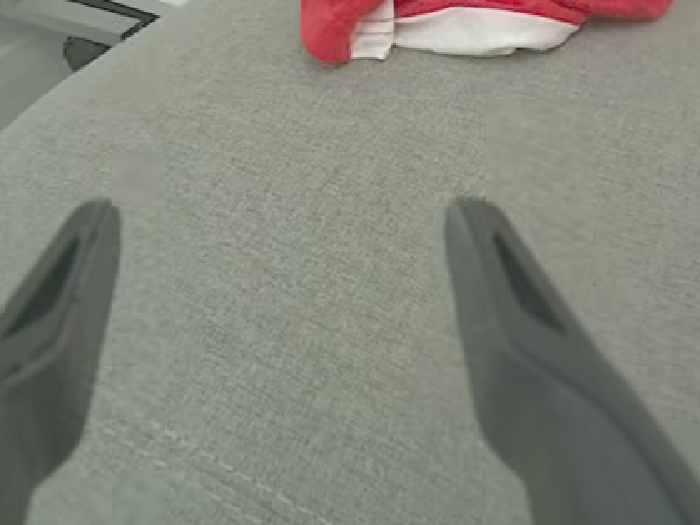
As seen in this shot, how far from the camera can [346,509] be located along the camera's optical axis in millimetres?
211

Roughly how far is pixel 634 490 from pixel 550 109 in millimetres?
241

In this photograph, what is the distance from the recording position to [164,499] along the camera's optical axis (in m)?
0.224

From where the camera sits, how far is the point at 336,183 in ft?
0.901

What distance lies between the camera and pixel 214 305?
0.813ft

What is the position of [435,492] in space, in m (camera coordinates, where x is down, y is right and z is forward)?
(0.058, 0.021, 0.212)

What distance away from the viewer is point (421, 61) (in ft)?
1.051

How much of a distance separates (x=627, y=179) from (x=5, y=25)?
2.878ft

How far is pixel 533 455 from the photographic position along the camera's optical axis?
8.4 centimetres

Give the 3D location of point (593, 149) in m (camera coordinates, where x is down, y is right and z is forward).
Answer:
(-0.039, 0.082, 0.281)

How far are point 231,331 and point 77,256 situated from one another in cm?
15.1

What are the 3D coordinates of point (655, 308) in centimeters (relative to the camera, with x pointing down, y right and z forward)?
(1.2, 8.6, 24.0)

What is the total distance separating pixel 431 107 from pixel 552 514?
0.234 m

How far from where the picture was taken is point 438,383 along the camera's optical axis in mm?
228

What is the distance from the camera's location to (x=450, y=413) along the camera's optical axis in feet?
0.731

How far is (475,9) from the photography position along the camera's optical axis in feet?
1.025
